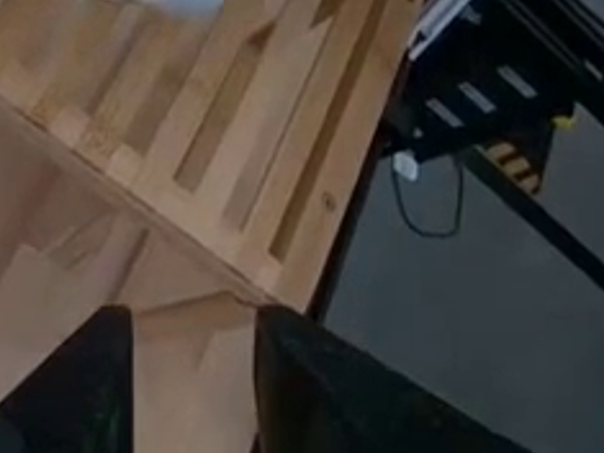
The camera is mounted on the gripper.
Of the pair the point at column 494, row 34 and the point at column 443, row 366, the one farther out is the point at column 443, row 366.
